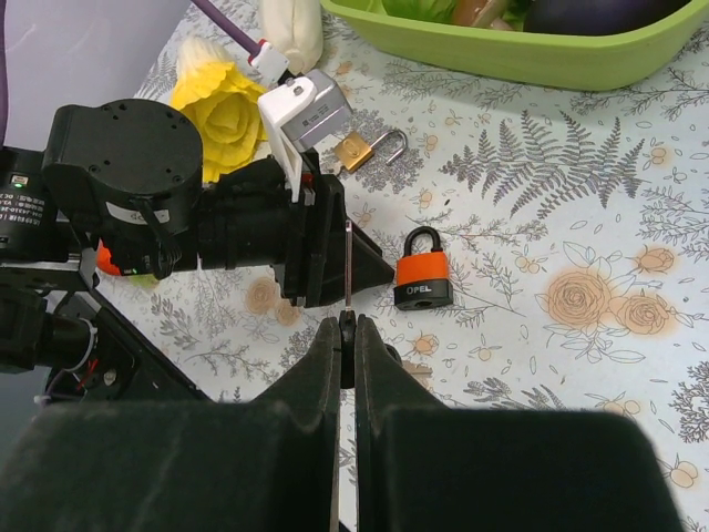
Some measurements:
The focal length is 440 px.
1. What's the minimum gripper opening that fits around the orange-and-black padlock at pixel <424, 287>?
4.2 cm
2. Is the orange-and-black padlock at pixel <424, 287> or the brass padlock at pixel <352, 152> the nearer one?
The orange-and-black padlock
